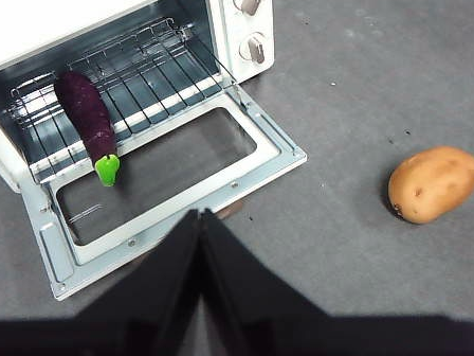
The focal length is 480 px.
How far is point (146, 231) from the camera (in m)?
0.49
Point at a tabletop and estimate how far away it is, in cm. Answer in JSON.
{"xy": [382, 53], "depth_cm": 65.7}
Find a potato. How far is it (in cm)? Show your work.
Location: (434, 184)
Opposite edges: (417, 153), (448, 211)
Span in the image = √((448 − 417)² + (211 − 153)²) = 66 px
True span ≈ 6.2 cm
Distance = focal length × true span ÷ span in the image = 480 × 6.2 ÷ 66 = 45.1 cm
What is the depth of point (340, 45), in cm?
68.1
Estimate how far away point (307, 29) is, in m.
0.71
